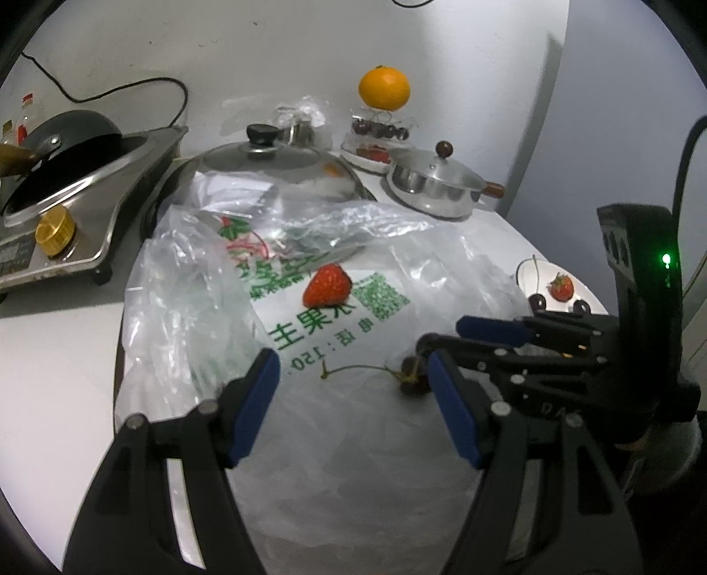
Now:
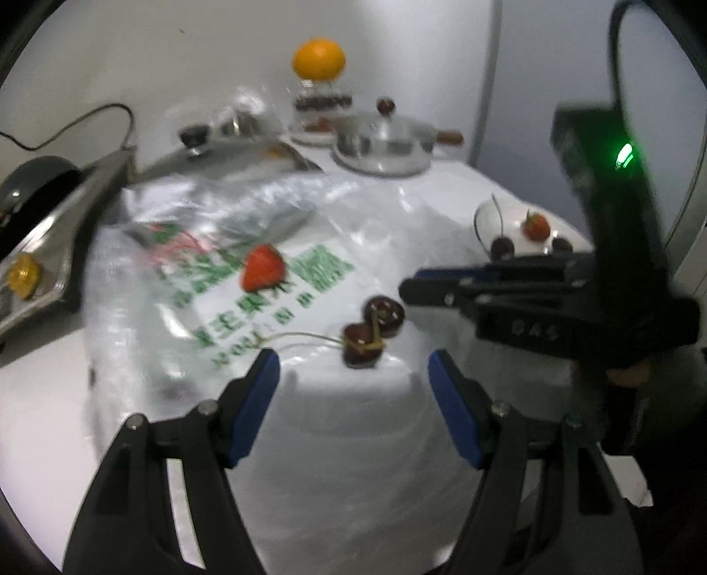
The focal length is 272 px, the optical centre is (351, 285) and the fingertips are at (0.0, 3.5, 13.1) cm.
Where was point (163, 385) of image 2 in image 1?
[213, 383]
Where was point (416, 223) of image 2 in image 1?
[472, 271]
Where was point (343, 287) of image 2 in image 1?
[400, 319]
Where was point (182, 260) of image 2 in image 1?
[243, 260]
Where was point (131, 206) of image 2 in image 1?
[202, 192]
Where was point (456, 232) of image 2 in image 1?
[507, 285]
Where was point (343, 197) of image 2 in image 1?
[412, 233]
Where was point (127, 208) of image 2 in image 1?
[198, 194]
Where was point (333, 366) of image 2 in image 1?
[383, 392]
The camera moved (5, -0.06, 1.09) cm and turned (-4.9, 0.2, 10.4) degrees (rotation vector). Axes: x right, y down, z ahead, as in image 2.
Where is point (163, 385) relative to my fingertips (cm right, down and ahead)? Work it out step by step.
Same point in image 1: (213, 383)
Lens distortion: too large to triangulate
Estimated depth ≈ 14.7 cm
Right of the camera ≈ -13.2 cm
Down from the camera ≈ 7.0 cm
Offset = (right, down, depth) - fingertips = (-13.2, 7.0, 14.7) - (0.0, 3.5, 13.1) = (-13.2, 3.5, 1.6) cm
Is that point where the fingertips would close? no
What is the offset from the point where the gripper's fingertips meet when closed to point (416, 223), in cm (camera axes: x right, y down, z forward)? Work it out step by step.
Same point in image 1: (472, 271)
Lens distortion: too large to triangulate
Estimated depth ≈ 20.7 cm
Right of the camera ≈ 5.1 cm
Down from the camera ≈ -4.9 cm
Offset = (right, down, depth) - fingertips = (5.1, -4.9, 20.7) - (0.0, 3.5, 13.1) = (5.1, -8.4, 7.6) cm
Is that point where the fingertips would close? no
